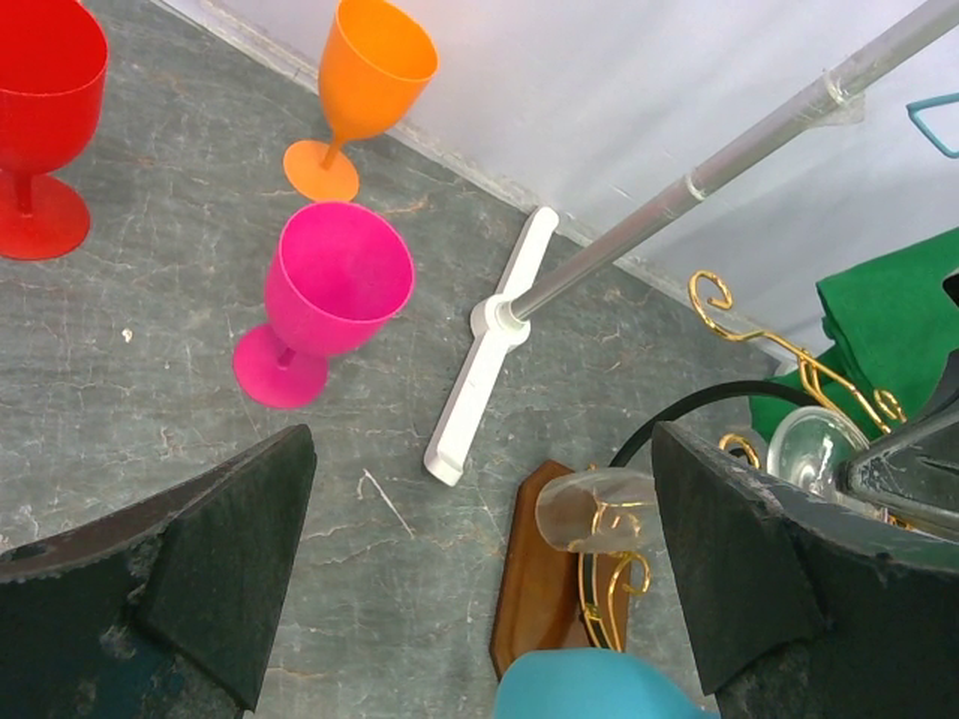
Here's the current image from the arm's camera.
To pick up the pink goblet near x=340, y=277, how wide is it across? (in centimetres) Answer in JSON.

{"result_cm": 7.1}

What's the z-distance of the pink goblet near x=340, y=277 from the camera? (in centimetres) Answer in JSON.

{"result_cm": 41.3}

